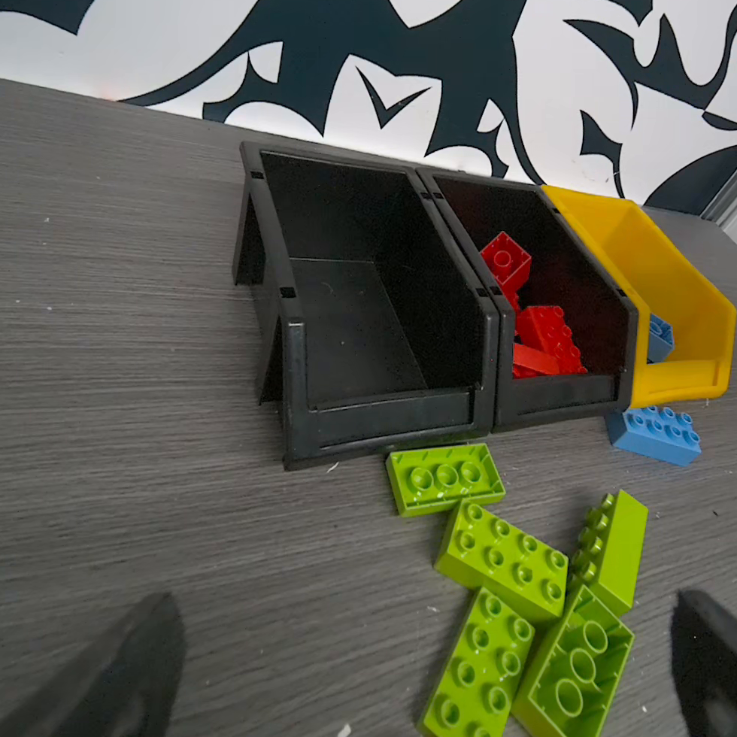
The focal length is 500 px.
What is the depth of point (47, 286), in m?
0.29
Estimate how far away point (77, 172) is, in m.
0.36
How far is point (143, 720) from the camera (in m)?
0.08
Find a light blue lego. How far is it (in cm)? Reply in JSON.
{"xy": [655, 432], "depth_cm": 36.8}
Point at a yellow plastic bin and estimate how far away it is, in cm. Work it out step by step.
Position in the image: (635, 250)
Opposite edges: (619, 198), (700, 398)
Apparent span = √((700 - 619)² + (398 - 198)²) = 216 px
Physical span ≈ 18.9 cm
Distance = focal length · physical span / apparent span = 500 · 18.9 / 216 = 43.8 cm
